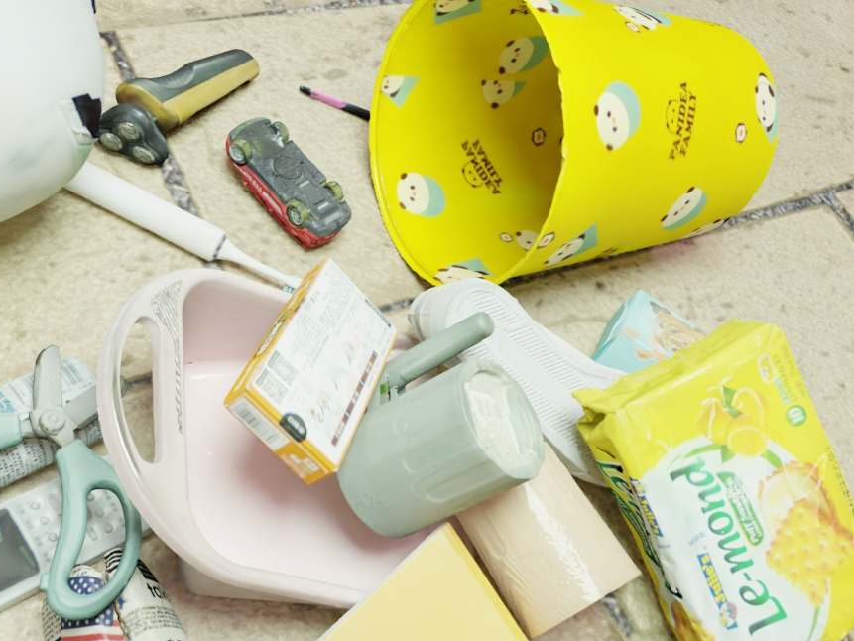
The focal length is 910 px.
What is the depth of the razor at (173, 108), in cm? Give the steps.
Opposite edges: (125, 155), (242, 49)
Physical size across the view ≈ 13.0 cm
Size in the image = sqrt((242 - 125)^2 + (155 - 49)^2) = 158 px
Depth = focal length * physical size / size in the image = 910 * 13.0 / 158 = 74.9 cm
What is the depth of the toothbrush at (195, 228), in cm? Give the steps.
Opposite edges: (75, 174), (296, 287)
Physical size across the view ≈ 18.9 cm
Size in the image = sqrt((296 - 75)^2 + (287 - 174)^2) = 248 px
Depth = focal length * physical size / size in the image = 910 * 18.9 / 248 = 69.4 cm
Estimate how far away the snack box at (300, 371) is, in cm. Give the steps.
Opposite edges: (366, 296), (267, 448)
Physical size across the view ≈ 11.5 cm
Size in the image = sqrt((366 - 267)^2 + (448 - 296)^2) = 181 px
Depth = focal length * physical size / size in the image = 910 * 11.5 / 181 = 57.8 cm
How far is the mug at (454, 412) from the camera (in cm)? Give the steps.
Opposite edges: (337, 481), (525, 394)
Physical size across the view ≈ 13.0 cm
Size in the image = sqrt((525 - 337)^2 + (481 - 394)^2) = 207 px
Depth = focal length * physical size / size in the image = 910 * 13.0 / 207 = 57.1 cm
